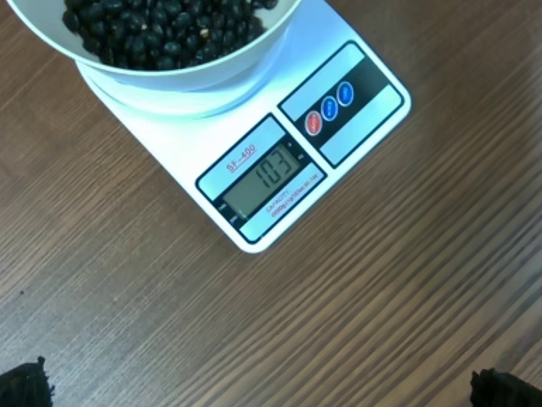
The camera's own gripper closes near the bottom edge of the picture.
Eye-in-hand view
### Are the gripper and the display located at (269, 173) aligned to within 1 centimetre? True or false?
false

### Are the gripper and the white scale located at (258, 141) aligned to within 2.7 centimetres? True or false?
true

